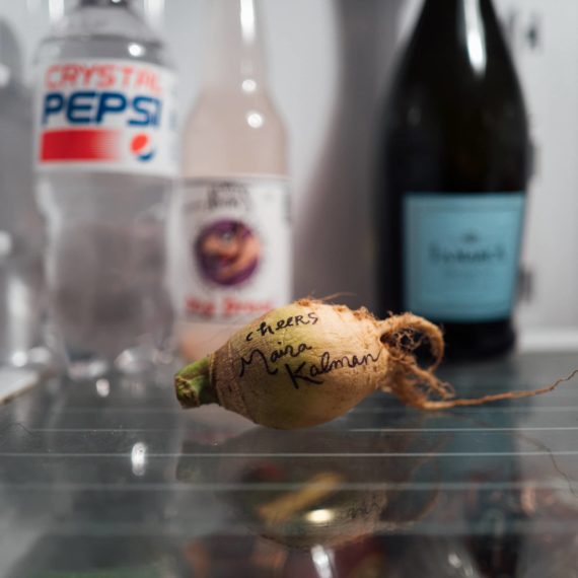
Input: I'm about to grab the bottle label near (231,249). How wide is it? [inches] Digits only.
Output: 2.6
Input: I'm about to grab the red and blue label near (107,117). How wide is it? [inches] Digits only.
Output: 2.8
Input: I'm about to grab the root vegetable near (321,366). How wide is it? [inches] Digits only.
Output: 1.9
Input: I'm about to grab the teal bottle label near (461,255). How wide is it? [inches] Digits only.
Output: 2.9
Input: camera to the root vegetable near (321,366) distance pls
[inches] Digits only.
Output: 16.0
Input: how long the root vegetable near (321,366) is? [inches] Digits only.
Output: 6.3
